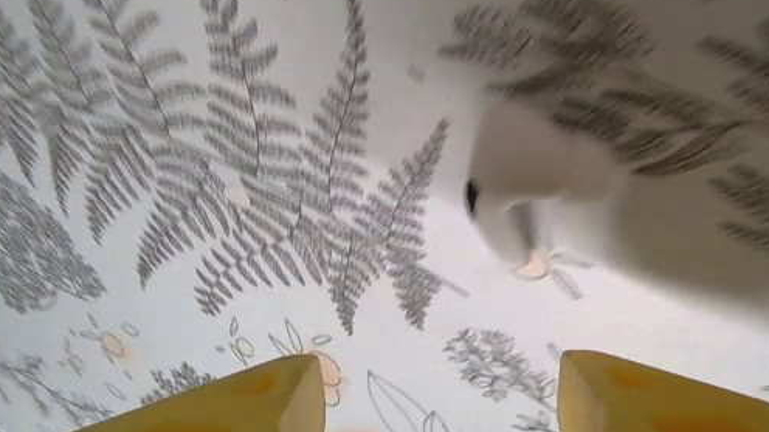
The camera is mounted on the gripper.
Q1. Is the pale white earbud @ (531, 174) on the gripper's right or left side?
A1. right

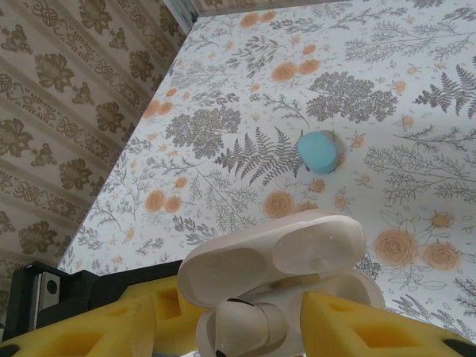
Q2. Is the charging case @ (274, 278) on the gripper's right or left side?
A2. right

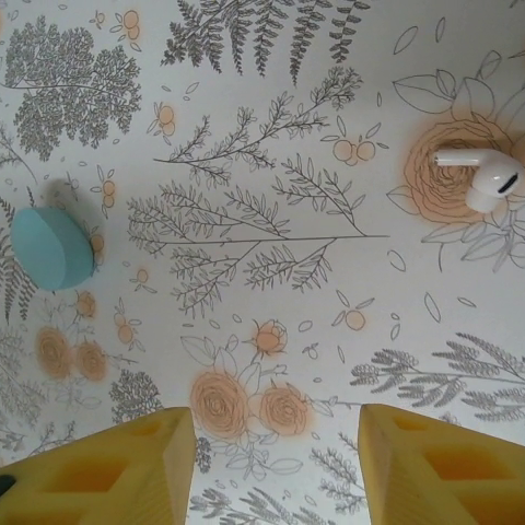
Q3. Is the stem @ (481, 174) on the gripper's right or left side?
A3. right

